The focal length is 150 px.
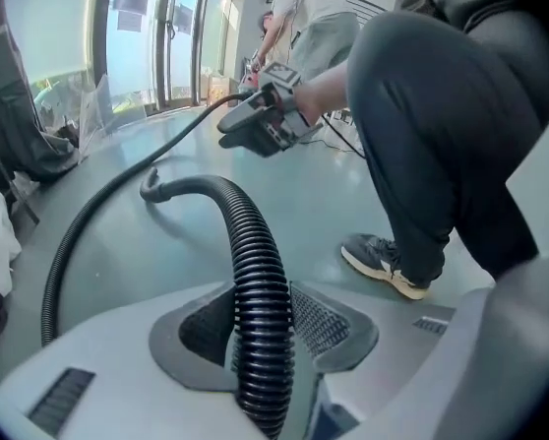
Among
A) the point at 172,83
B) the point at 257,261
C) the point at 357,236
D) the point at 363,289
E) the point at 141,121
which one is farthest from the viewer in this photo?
the point at 172,83

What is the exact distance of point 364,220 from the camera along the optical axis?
50.8 cm

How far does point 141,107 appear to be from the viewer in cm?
96.6

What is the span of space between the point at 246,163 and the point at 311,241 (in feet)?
1.477

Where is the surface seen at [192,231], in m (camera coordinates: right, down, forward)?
(-0.204, 0.032, 0.338)

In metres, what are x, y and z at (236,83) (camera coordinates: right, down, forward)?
(-0.649, -2.502, 2.021)

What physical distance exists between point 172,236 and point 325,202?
1.654 feet

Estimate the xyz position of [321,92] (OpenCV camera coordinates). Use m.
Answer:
(0.090, -0.231, 0.211)

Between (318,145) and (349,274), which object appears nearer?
(349,274)

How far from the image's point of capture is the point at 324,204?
53.1 centimetres

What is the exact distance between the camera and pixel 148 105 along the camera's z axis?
1.044 m

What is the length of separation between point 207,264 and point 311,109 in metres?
0.373

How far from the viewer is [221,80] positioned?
174.1 centimetres

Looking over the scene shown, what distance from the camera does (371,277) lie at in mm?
356

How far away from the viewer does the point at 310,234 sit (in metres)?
0.421

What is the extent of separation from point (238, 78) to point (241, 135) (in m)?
3.488

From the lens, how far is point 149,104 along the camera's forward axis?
3.439 feet

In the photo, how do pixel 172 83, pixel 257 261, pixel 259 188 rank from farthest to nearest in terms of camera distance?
pixel 172 83
pixel 259 188
pixel 257 261

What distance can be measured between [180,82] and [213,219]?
240.4cm

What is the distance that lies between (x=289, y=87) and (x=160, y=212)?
43.8 centimetres

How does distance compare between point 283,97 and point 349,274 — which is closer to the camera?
point 283,97

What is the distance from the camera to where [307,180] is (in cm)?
62.5

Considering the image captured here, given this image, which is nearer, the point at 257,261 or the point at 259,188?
the point at 257,261
